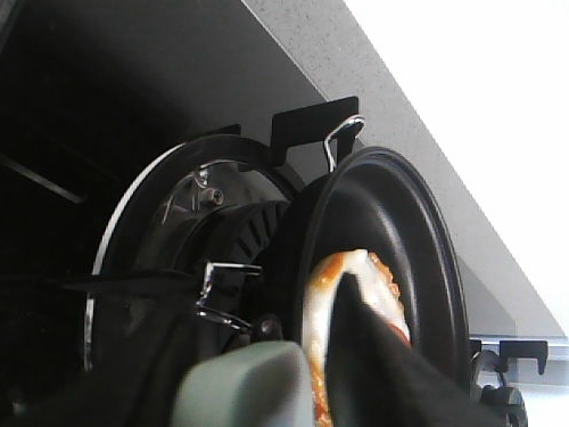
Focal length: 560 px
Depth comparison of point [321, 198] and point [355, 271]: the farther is point [355, 271].
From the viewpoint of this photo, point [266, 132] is 0.324 m away.
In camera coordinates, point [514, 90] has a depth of 0.501 m.
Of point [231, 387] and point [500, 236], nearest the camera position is point [231, 387].
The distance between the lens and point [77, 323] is 0.202 m.
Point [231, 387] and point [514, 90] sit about 0.481 m from each other.
